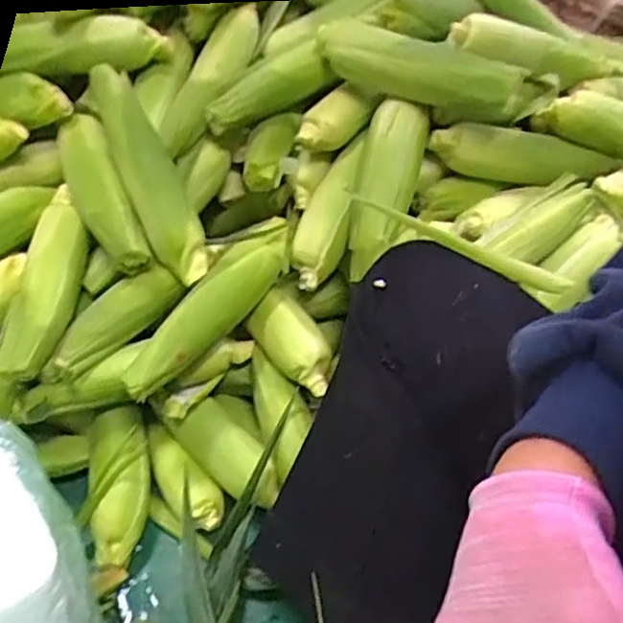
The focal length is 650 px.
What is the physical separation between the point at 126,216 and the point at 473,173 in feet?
1.224

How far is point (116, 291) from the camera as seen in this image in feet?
2.095

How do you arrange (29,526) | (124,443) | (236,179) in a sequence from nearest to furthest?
(29,526) → (124,443) → (236,179)

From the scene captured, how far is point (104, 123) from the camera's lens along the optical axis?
0.662 meters

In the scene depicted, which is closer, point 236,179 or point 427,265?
point 427,265

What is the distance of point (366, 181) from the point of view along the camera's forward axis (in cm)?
70.0

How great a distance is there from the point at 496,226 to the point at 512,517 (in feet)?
1.635

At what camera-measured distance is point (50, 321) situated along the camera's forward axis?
2.025ft

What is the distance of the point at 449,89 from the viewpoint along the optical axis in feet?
2.142

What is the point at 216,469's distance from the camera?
67.6cm

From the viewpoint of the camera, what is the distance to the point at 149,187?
2.122ft

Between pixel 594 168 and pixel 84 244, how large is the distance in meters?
0.593

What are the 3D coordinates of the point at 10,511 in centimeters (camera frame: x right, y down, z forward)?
(-14.5, 9.6, 31.2)

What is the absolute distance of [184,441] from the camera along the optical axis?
2.246 ft

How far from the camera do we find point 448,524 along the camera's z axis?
0.579 metres

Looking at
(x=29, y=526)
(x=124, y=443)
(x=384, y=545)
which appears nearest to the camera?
(x=29, y=526)

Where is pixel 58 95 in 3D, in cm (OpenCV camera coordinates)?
(-26.6, -22.8, 68.5)

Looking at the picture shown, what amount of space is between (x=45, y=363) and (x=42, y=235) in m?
0.135

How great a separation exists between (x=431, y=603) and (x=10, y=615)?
17.04 inches

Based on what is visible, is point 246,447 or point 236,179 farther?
point 236,179

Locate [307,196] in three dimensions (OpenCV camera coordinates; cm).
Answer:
(-0.5, -13.3, 74.7)

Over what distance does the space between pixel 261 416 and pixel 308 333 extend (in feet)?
0.345
